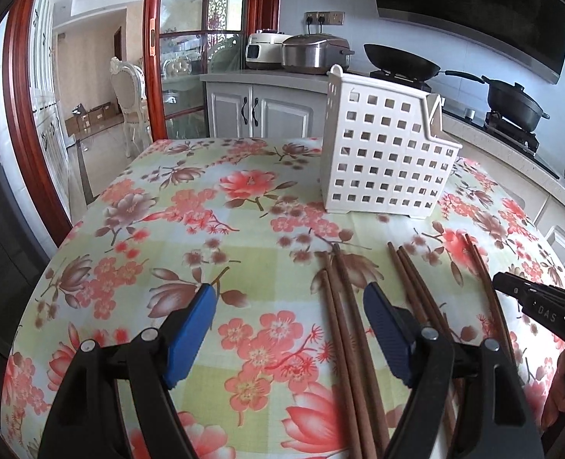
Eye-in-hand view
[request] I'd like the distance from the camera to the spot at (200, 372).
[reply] About 133 mm.
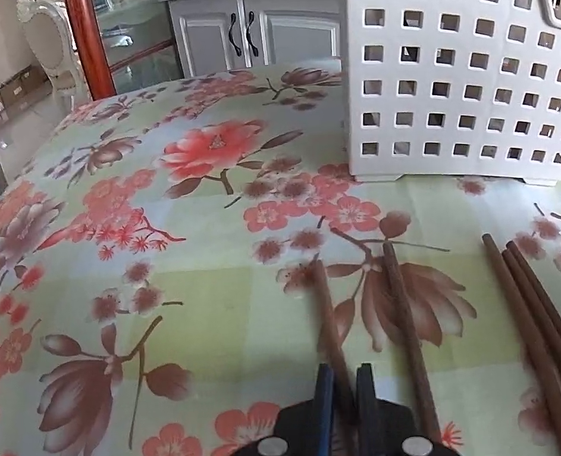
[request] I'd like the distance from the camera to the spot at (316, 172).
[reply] About 219 mm.
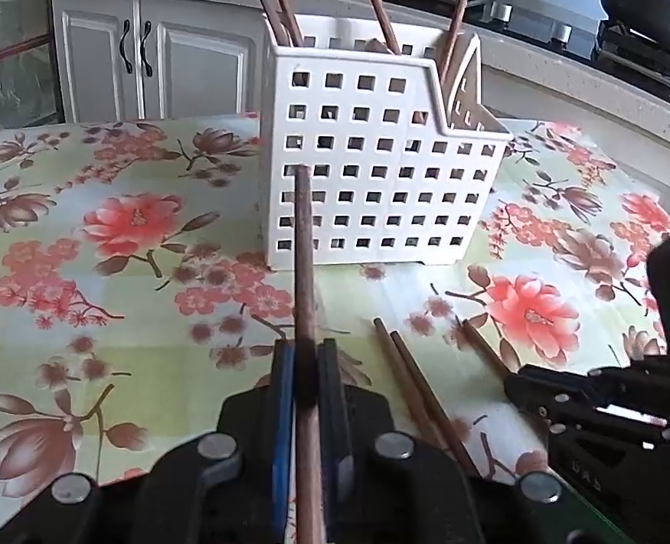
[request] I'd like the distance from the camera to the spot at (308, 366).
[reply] About 119 mm.
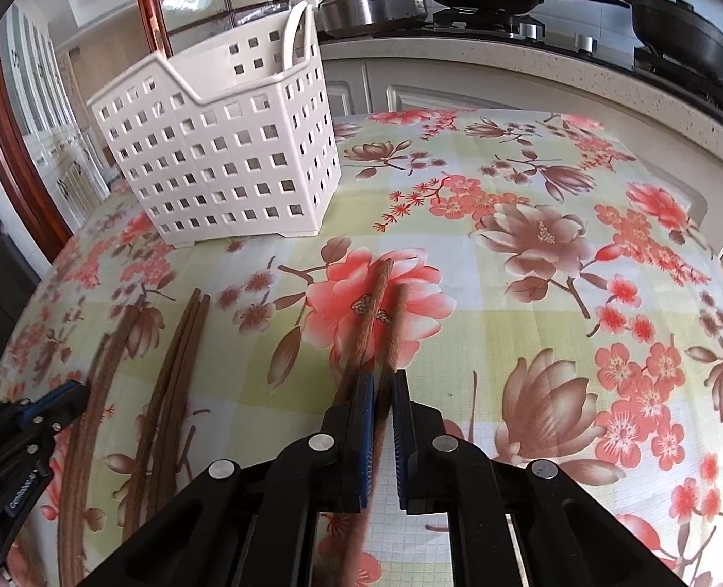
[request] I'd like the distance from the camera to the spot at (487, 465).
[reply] About 62 mm.
